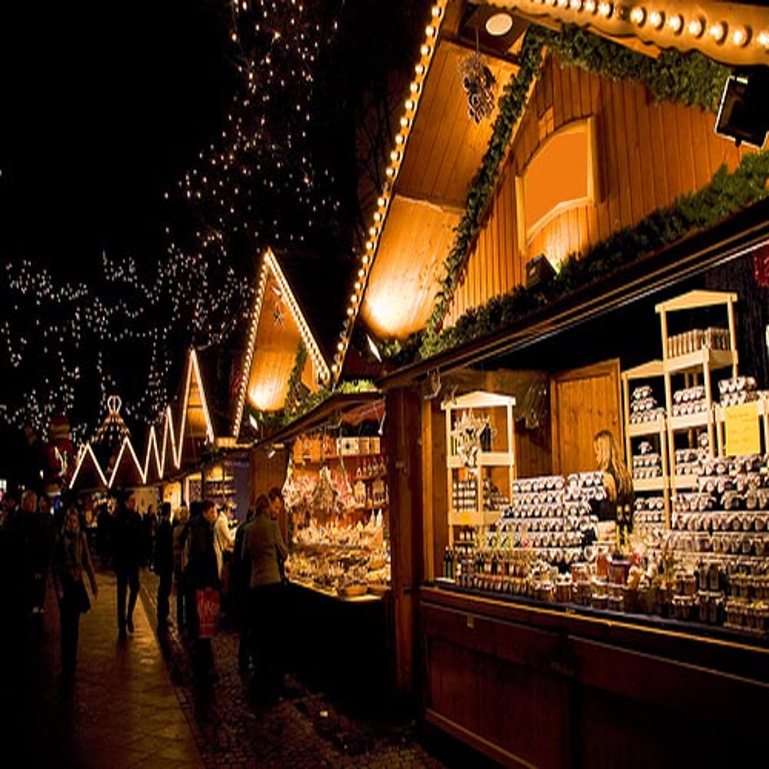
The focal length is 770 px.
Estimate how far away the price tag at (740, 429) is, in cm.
546.9
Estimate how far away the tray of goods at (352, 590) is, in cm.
850.8
